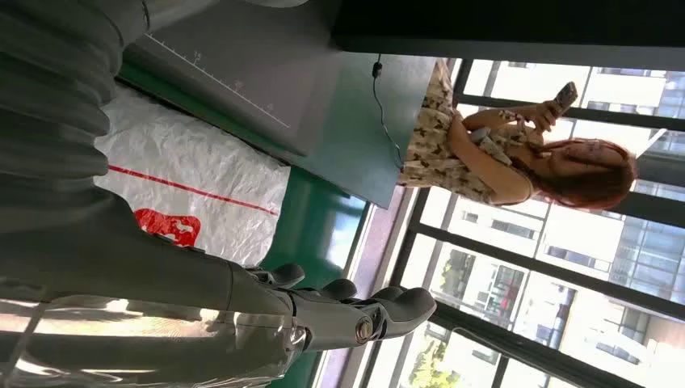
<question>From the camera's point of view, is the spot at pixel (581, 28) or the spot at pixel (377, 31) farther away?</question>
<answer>It would be the spot at pixel (377, 31).</answer>
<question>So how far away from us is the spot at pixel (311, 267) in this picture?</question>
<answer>25.9 inches, roughly.</answer>
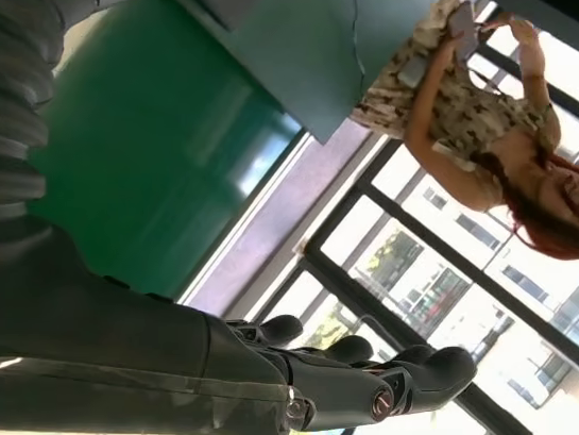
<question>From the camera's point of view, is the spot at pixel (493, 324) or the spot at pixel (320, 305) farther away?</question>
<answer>It would be the spot at pixel (320, 305).</answer>
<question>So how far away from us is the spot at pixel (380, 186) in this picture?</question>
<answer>112.2 inches, roughly.</answer>
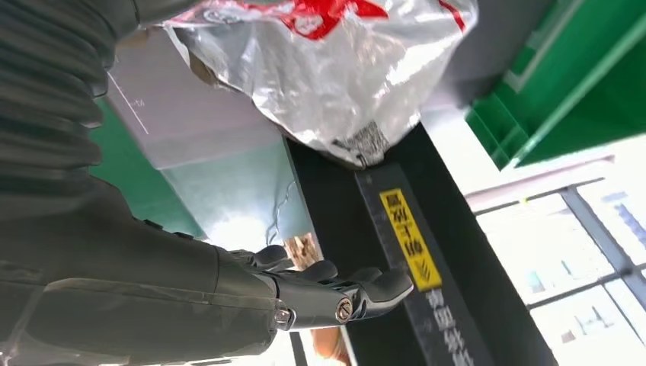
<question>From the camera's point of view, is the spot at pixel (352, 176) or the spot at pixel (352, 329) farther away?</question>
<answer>It would be the spot at pixel (352, 176).</answer>
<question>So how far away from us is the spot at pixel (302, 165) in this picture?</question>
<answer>12.9 inches, roughly.</answer>
